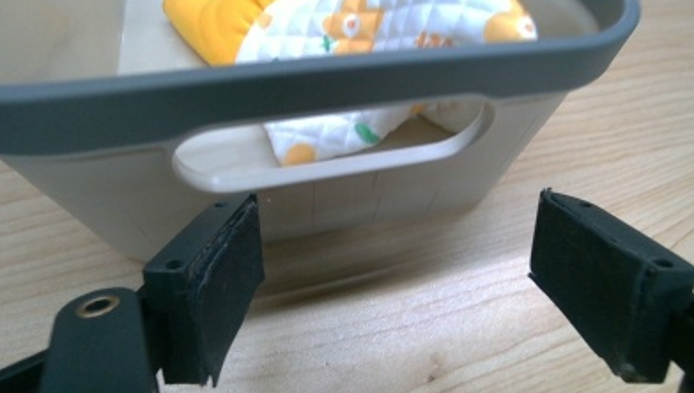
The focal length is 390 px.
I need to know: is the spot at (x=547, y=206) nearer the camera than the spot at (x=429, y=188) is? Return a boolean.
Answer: True
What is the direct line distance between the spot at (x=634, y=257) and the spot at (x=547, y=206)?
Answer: 1.0 in
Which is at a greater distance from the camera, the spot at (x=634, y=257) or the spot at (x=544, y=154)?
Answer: The spot at (x=544, y=154)
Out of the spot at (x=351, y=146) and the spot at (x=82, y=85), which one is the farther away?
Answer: The spot at (x=351, y=146)
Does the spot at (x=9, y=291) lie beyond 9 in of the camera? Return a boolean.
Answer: False
